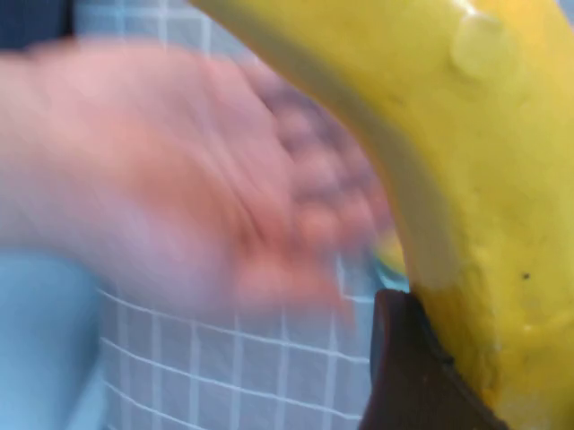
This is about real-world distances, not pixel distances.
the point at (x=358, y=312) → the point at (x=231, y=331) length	11.4 centimeters
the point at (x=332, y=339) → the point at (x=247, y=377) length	8.9 centimeters
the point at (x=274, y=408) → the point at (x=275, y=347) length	5.9 centimeters
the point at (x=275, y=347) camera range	44.3 centimeters
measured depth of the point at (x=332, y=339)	42.2 centimeters
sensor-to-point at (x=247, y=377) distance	46.1 centimeters
